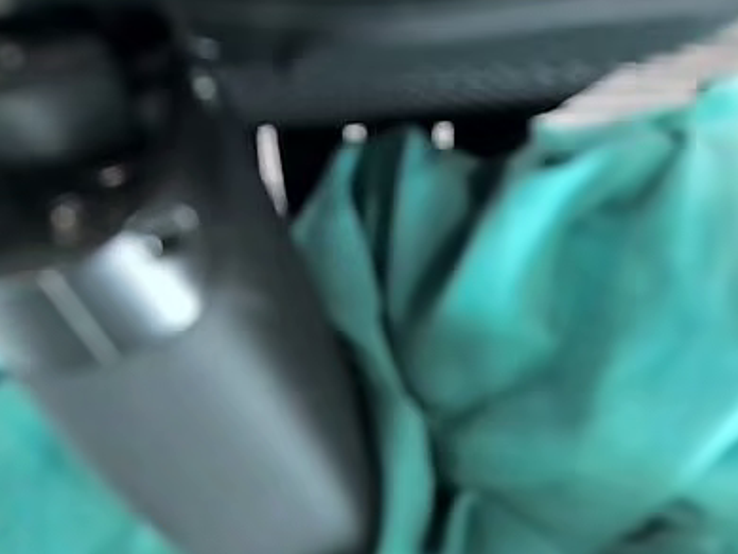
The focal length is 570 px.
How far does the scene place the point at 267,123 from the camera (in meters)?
0.08

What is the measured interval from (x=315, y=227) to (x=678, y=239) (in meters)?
0.05

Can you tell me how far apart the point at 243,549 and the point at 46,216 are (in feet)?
0.15

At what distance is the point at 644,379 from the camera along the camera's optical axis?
74 millimetres

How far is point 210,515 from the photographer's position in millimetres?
67

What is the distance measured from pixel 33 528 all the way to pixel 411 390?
0.06 metres

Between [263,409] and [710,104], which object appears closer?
[263,409]

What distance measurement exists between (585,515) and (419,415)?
2.5cm

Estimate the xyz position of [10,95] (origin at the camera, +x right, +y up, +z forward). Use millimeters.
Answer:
(-30, 15, 49)

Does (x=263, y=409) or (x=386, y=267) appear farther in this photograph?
(x=386, y=267)

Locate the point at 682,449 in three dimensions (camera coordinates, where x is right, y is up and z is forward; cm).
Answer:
(4.0, -2.2, 7.2)

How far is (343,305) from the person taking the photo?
0.08 m

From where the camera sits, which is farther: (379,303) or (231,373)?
(379,303)

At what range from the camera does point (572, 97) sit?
75 mm

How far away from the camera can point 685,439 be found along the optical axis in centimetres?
7.2

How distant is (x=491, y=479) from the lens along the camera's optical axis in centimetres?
7.6

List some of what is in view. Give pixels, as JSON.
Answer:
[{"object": "crumpled teal cloth", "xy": [619, 413]}]

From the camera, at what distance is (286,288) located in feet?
0.20
